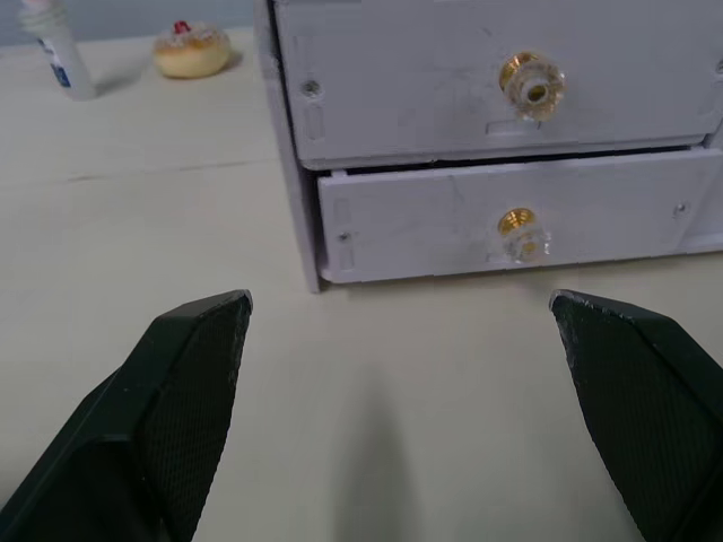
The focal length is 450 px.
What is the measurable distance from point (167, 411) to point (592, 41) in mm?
159

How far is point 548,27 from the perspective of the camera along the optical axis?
0.138 m

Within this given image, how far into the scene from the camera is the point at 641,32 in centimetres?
14.0

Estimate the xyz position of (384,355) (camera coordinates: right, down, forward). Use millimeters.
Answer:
(9, 33, 171)

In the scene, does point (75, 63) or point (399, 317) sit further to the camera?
point (75, 63)

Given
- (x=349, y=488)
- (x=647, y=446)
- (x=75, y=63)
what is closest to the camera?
(x=647, y=446)

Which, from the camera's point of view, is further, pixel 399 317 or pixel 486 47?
pixel 399 317

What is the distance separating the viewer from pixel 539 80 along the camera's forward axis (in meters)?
0.143

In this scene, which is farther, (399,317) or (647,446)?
(399,317)

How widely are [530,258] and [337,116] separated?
0.318 feet

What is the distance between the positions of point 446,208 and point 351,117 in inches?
2.04

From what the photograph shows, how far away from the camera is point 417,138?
158 millimetres

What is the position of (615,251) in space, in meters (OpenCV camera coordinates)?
(0.112, -0.008, 0.194)

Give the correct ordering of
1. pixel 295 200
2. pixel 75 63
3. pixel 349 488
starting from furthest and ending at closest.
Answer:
pixel 75 63 → pixel 295 200 → pixel 349 488

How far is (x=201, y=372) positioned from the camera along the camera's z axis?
72 millimetres

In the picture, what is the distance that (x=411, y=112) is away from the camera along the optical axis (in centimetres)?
15.2

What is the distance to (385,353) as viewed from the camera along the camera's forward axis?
6.76 inches

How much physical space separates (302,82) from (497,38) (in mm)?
64

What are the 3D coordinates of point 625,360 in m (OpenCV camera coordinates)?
(0.045, 0.015, 0.074)

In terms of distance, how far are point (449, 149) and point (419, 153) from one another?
0.011 metres

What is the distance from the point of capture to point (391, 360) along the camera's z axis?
16.9 cm

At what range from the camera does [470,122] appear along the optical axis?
0.509 ft

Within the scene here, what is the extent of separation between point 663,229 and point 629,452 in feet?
0.501
